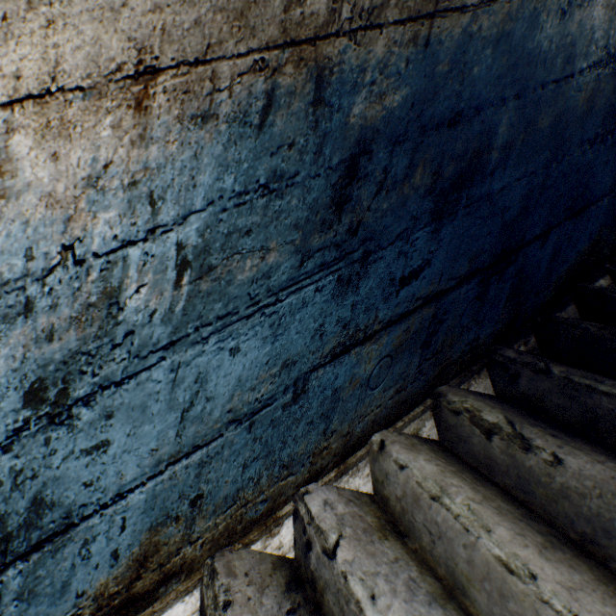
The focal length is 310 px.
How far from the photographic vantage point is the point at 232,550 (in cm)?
91

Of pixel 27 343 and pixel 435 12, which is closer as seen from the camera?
pixel 27 343

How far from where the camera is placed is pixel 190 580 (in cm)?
88

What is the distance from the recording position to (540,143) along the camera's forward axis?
1.15m

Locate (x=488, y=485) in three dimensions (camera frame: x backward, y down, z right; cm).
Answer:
(-90, 52, 53)

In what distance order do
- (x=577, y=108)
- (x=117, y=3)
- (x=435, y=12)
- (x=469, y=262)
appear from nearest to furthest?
(x=117, y=3), (x=435, y=12), (x=469, y=262), (x=577, y=108)

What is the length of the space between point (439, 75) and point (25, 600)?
1.71 meters

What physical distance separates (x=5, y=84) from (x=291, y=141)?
20.8 inches

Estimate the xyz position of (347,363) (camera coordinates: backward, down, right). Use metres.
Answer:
(-0.97, 0.17, 0.13)

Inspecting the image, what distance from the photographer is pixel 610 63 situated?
1.24 meters

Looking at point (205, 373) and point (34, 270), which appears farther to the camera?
point (205, 373)

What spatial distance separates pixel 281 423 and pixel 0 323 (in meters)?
0.68

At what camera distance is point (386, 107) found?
2.77 feet

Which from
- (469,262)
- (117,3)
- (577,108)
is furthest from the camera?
(577,108)

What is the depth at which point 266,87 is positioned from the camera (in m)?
0.70

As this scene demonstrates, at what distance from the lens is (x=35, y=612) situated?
72cm

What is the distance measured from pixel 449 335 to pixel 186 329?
3.02ft

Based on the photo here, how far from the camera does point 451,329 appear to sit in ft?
3.78

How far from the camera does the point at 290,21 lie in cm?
70

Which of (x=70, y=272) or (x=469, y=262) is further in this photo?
(x=469, y=262)

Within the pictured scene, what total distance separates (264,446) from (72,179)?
79cm

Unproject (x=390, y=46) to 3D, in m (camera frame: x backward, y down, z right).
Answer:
(-0.81, -0.69, 0.22)

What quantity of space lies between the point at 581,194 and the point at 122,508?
6.58ft
